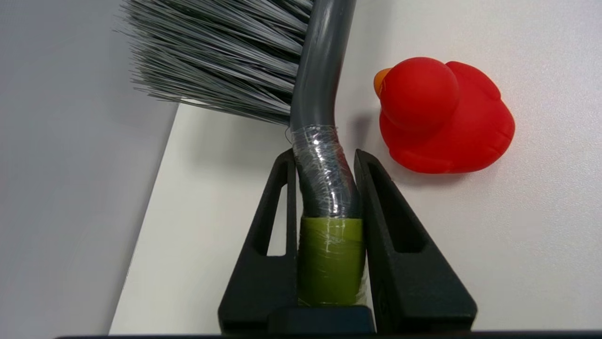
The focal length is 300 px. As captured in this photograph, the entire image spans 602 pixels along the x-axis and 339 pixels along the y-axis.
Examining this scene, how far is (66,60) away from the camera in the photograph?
0.526ft

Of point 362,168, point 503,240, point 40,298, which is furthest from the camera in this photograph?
point 40,298

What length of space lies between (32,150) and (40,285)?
8.1cm

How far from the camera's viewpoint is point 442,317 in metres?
0.061

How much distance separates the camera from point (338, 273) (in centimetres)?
8.9

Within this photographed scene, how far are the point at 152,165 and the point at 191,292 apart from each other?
9.4 cm

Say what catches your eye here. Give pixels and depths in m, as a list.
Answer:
- red toy duck (440, 116): 0.111 m

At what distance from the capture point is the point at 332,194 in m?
0.093

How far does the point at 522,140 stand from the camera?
12.9 cm

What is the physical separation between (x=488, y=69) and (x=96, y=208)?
9.32 inches

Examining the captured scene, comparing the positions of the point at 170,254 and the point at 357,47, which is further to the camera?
the point at 170,254

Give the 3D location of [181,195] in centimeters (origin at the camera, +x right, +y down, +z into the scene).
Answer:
(-8.5, 1.5, 20.8)

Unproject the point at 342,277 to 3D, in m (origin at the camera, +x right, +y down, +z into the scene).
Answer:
(0.011, 0.031, 0.089)

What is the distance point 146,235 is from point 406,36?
0.213 meters

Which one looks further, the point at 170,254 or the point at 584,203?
the point at 170,254

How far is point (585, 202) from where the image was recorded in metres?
0.118

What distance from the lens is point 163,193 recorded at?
0.708 ft

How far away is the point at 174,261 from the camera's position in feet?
0.669
